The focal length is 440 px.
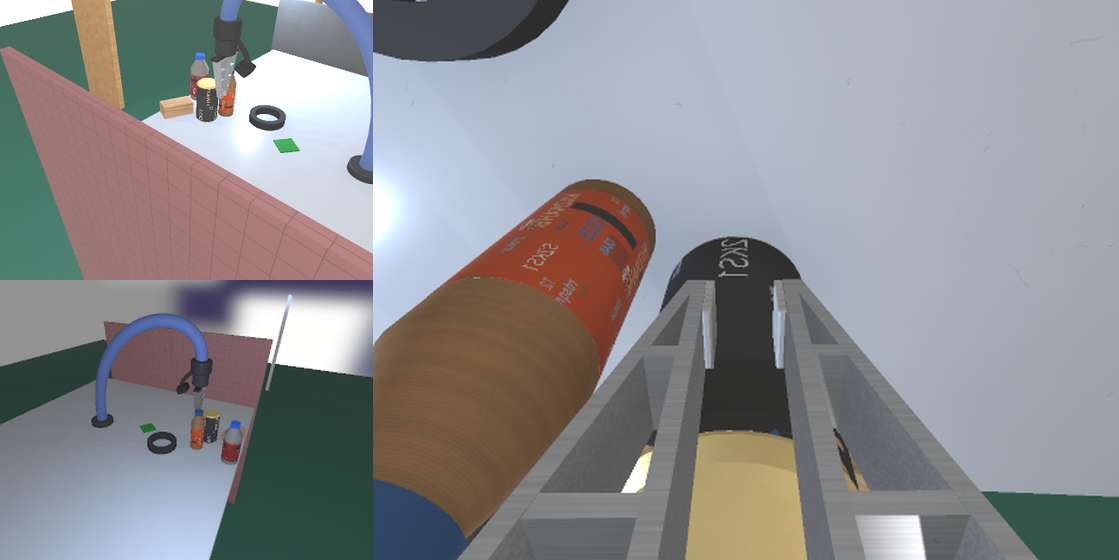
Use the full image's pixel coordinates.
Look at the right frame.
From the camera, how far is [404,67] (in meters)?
0.167

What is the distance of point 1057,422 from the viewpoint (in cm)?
25.7

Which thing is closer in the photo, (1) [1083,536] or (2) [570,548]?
(2) [570,548]

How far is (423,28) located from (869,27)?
15.1 centimetres

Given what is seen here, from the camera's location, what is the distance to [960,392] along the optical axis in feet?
0.807

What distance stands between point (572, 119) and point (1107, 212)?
0.773ft

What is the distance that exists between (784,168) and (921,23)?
72 mm

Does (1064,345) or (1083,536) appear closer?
(1064,345)

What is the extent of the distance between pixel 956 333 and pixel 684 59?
18.3 centimetres

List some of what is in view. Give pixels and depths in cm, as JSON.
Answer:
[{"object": "bottle", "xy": [498, 366], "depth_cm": 8.9}, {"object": "can", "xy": [742, 415], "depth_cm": 10.0}]

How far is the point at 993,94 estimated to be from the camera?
0.572ft

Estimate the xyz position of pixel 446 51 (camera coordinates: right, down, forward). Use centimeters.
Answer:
(-9.8, -7.4, 14.4)

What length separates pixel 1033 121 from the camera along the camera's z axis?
17.9 centimetres

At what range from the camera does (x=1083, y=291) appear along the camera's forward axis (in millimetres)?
216

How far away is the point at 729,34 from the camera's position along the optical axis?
16.3 centimetres

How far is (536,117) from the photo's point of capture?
17.6 centimetres

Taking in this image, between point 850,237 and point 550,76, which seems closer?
point 550,76

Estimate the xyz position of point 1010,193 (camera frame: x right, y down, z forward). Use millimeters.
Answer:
(116, -38, 193)
